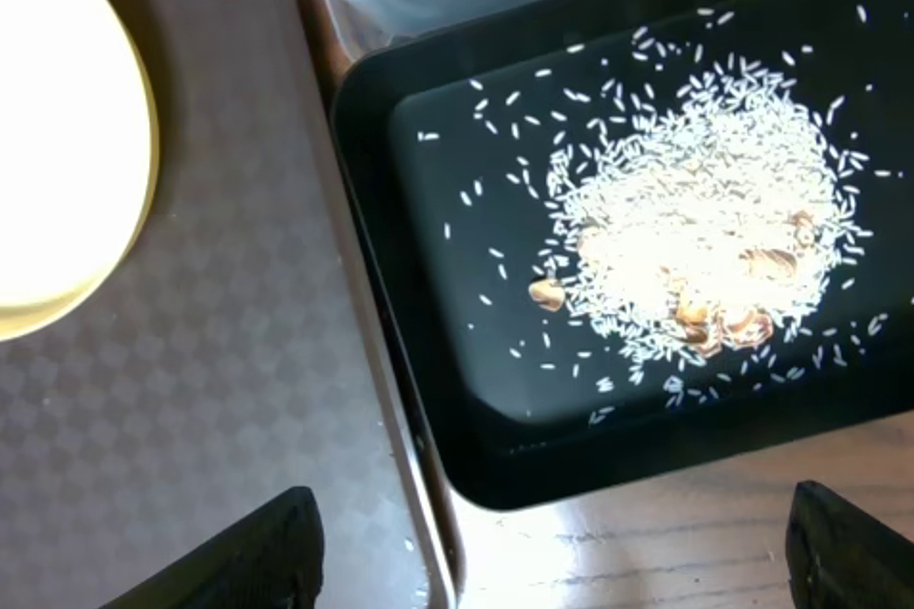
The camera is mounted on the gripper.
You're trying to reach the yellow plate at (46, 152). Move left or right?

left

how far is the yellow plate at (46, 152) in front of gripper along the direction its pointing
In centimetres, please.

20.1 centimetres

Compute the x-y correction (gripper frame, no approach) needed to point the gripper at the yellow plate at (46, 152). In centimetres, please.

left by 21.9 centimetres; up by 2.2 centimetres

